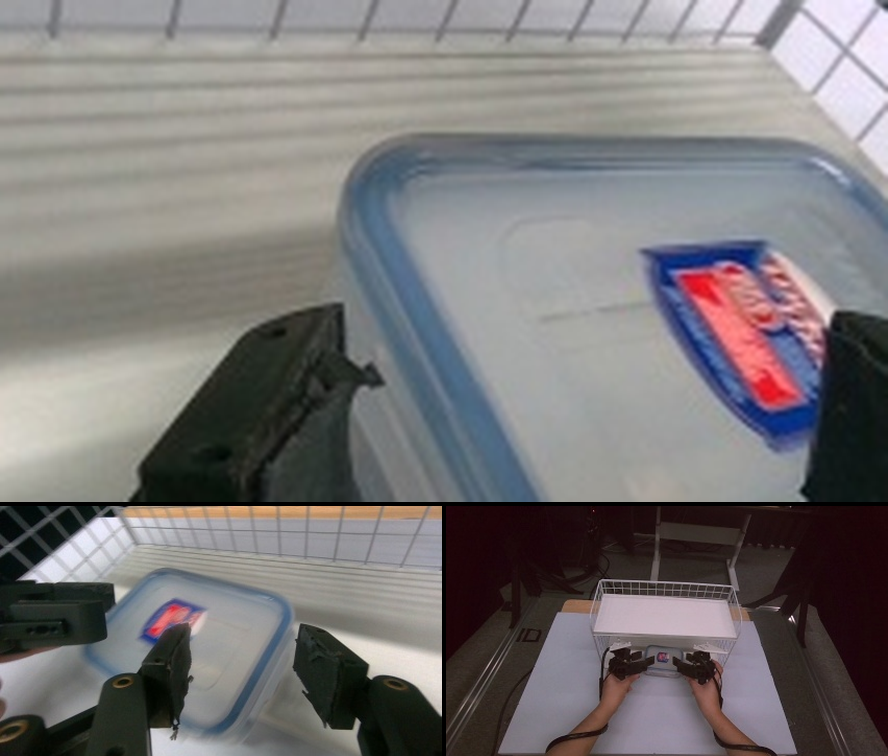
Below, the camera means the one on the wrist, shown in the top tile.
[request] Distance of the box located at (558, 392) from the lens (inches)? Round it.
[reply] 4
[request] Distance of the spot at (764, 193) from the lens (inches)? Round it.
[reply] 6
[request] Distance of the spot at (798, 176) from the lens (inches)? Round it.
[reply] 7
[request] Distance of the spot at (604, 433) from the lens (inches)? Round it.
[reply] 4
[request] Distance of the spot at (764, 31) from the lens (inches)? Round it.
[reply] 14
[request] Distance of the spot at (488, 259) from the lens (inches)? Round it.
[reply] 5
